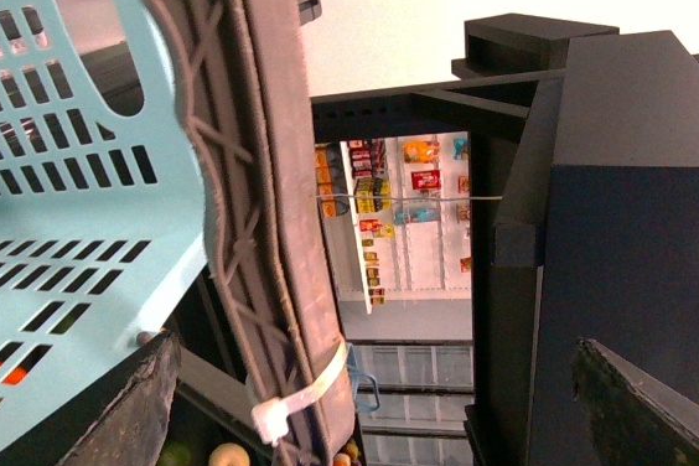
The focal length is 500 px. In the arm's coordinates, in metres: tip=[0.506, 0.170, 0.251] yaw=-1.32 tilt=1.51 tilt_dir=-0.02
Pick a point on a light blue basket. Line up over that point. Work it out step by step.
Light blue basket: at (48, 192)
Spot straight below the gripper: (279, 361)
Offset right in the image ≈ 0.075 m (as if seen from straight overhead; perspective puts the point's pixel left of the landing spot)
Offset up in the image ≈ 0.188 m
Image right, in the arm's axes = (cos(yaw), sin(yaw)) = (cos(-1.32), sin(-1.32)) = (0.248, -0.969)
Image up, in the arm's axes = (-sin(yaw), cos(yaw)) = (0.969, 0.248)
Move = offset right × image right + offset up × image up = 0.075 × (0.248, -0.969) + 0.188 × (0.969, 0.248) = (0.201, -0.026) m
Goal = tip + move = (0.506, 0.170) + (0.201, -0.026) = (0.707, 0.144) m
Length of the move = √(0.201² + (-0.026)²) = 0.203 m
Lined up already (within 0.02 m)? 0.203 ≥ 0.02, so no
